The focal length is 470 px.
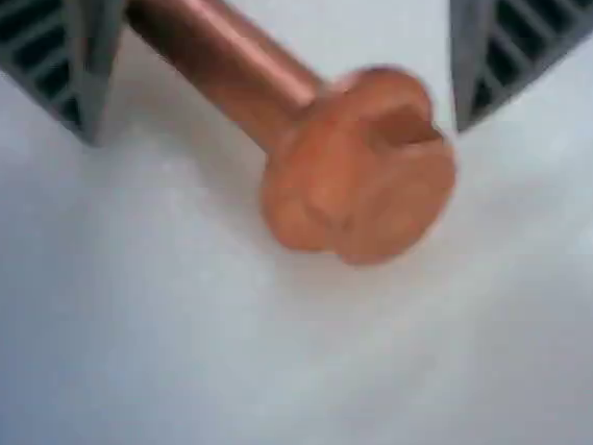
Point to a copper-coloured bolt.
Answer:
(360,169)

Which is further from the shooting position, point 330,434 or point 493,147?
point 330,434

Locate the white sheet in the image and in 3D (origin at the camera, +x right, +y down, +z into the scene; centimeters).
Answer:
(270, 389), at (-0.9, 6.0, 17.3)

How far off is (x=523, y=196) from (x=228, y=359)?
108mm

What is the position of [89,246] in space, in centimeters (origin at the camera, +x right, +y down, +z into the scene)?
(-6.5, 0.8, 14.7)

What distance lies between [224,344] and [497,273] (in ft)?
0.30

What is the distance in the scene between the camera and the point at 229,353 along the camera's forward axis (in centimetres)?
16.6

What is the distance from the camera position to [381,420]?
0.564 feet

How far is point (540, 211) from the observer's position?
122 millimetres

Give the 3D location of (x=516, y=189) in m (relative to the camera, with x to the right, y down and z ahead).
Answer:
(0.055, -0.008, 0.121)

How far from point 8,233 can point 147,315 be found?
5.1 cm

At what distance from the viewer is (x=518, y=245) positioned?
126mm

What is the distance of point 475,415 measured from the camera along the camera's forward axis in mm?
163

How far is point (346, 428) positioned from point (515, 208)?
104 mm

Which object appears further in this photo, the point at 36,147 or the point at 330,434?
the point at 330,434

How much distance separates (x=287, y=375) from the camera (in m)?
0.17

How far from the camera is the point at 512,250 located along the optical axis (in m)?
0.13

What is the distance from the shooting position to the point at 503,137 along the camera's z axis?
119 mm
